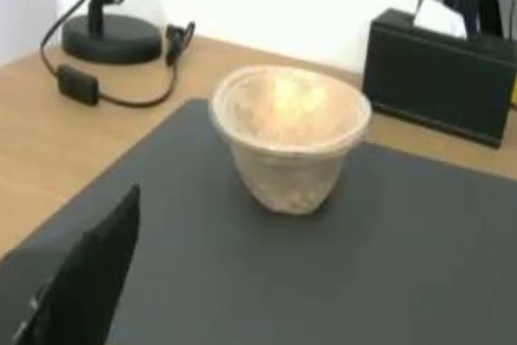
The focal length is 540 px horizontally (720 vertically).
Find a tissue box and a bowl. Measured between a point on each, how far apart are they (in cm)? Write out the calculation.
Tissue box: pixel (437, 81), depth ≈ 72.0 cm
Bowl: pixel (290, 125), depth ≈ 57.3 cm
Gap across the image ≈ 20.4 cm
Depth gap = 72.0 - 57.3 = 14.7 cm
Straight-line distance = sqrt(gap across the image^2 + depth gap^2) = sqrt(20.4^2 + 14.7^2) = 25.1 cm
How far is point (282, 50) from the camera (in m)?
0.949
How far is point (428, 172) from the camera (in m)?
0.625
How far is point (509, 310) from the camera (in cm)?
43.9
